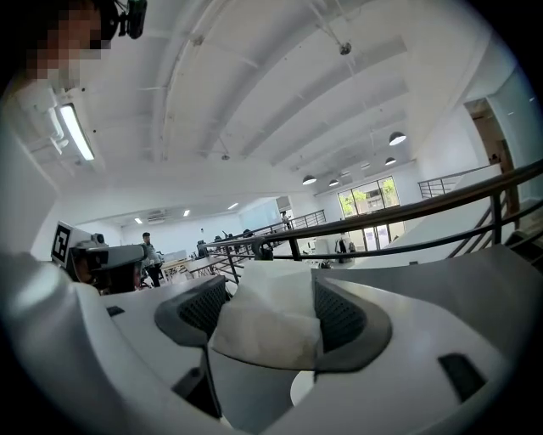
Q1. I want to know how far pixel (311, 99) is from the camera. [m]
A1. 2.49 m

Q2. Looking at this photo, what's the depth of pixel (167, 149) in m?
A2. 2.44 m

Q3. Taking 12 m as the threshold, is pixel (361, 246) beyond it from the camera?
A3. no

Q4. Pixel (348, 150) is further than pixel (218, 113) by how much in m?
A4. 2.88 m

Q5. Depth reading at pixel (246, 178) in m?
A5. 4.73 m

